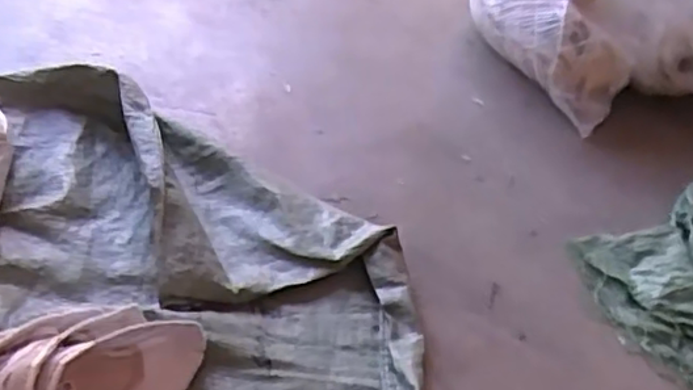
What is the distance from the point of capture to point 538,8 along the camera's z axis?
1.356 m

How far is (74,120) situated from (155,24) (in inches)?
13.51

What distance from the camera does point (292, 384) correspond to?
90.5 cm

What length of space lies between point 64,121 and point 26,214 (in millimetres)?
206

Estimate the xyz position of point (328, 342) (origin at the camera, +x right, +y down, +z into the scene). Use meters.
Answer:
(-0.024, 0.186, 0.956)

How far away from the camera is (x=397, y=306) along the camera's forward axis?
3.267ft

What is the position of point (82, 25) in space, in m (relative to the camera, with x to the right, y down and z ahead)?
(-0.489, -0.312, 1.376)

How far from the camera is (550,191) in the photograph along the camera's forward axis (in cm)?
122.8

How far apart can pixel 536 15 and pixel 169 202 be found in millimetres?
739

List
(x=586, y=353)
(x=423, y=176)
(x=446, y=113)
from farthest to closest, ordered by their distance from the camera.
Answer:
1. (x=446, y=113)
2. (x=423, y=176)
3. (x=586, y=353)

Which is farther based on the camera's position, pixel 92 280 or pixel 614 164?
pixel 614 164

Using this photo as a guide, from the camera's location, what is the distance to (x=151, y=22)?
4.643ft

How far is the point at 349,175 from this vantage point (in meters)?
1.218

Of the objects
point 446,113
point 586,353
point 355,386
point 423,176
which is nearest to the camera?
point 355,386

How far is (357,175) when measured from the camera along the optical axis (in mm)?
1225

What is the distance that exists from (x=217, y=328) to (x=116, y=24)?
0.748 m

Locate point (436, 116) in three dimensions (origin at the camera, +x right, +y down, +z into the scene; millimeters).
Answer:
(150, -134, 1329)

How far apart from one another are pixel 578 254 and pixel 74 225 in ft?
2.339

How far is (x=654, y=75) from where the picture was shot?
54.36 inches

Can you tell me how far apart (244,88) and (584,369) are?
712 millimetres

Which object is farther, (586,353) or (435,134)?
(435,134)

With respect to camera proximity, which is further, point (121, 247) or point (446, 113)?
point (446, 113)

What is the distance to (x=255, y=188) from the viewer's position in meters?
1.099
